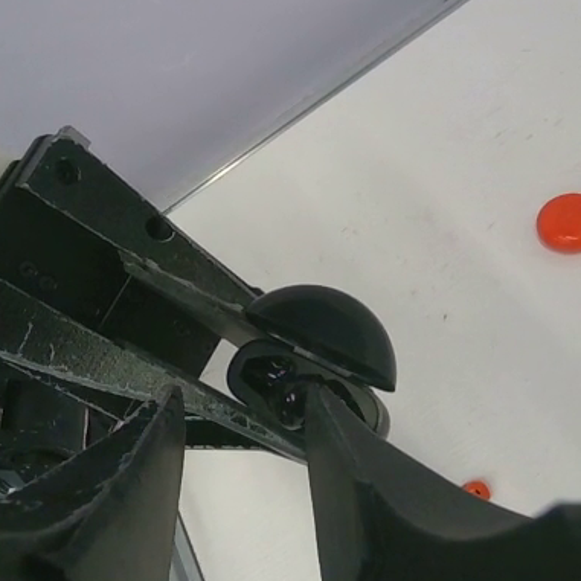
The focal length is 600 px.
What advance is still needed to bring the fingertips level with the red disc at 572,221? Answer in centimetres.
Answer:
Approximately 27 cm
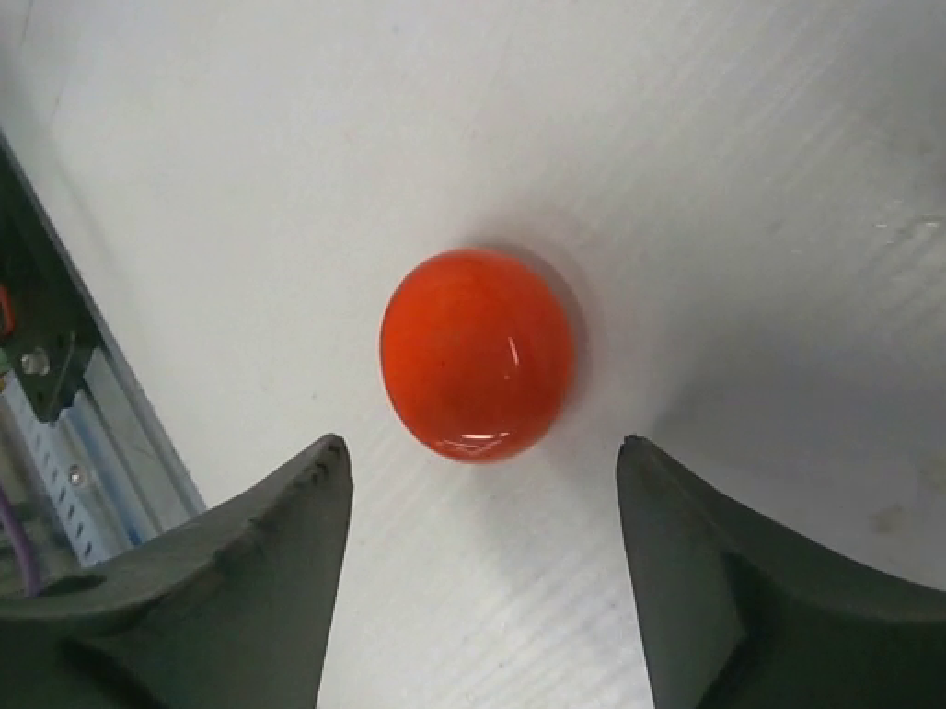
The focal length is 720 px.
What advance is still needed to bring the fingertips level with the red disc? Answer in centimetres.
Answer:
Approximately 2 cm
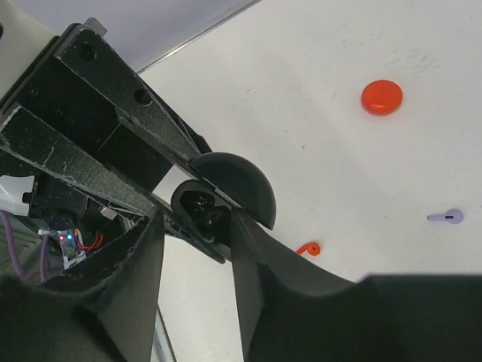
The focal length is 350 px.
What advance is still needed to bring the fingertips level with the red disc at 382,95? Answer in centimetres.
Answer:
Approximately 28 cm
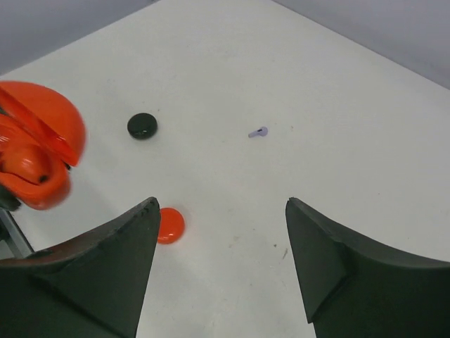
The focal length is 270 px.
What advance is still needed to bring the fingertips level with the black round disc at 143,124? Answer in centimetres.
Answer:
Approximately 26 cm
